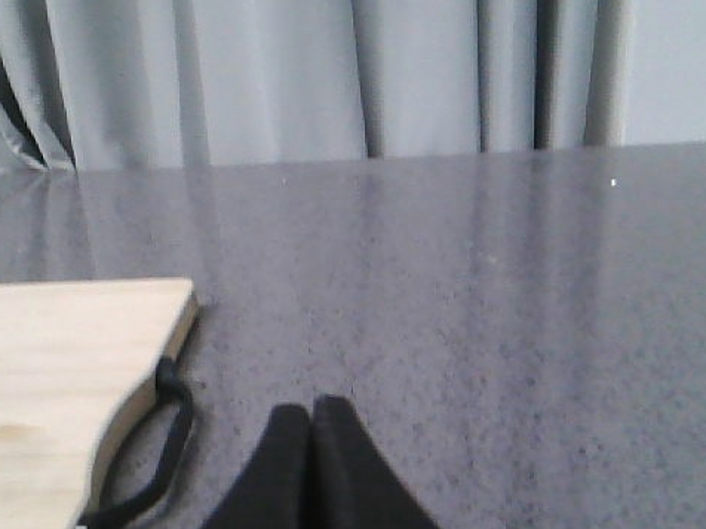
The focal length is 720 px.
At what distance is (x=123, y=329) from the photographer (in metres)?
0.341

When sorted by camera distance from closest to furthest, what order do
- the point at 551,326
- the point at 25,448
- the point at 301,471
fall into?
the point at 301,471, the point at 25,448, the point at 551,326

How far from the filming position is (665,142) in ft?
2.289

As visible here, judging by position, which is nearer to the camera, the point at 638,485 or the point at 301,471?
the point at 301,471

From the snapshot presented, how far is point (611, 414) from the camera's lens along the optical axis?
29.6 cm

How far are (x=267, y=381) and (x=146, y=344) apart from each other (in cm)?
5.8

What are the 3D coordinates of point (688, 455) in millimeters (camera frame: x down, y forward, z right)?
(69, 271, 121)

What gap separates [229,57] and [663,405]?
1.741ft

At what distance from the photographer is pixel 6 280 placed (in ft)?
1.493

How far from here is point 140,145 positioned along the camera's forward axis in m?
0.720

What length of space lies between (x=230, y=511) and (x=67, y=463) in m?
0.191

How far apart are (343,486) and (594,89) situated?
68.5 centimetres

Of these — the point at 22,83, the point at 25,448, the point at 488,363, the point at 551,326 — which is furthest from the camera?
the point at 22,83

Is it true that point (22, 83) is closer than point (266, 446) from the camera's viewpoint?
No

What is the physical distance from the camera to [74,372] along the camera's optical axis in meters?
0.305

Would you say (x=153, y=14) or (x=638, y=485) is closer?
(x=638, y=485)

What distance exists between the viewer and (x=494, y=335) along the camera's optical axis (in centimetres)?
36.0

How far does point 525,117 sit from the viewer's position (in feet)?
2.301

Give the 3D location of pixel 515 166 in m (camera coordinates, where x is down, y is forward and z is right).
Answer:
(-0.087, 0.653, 0.144)

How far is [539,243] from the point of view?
472 mm

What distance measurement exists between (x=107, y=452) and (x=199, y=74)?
1.698 feet

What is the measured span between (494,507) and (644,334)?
150 millimetres

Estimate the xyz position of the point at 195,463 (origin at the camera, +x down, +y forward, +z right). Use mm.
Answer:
(76, 276, -60)
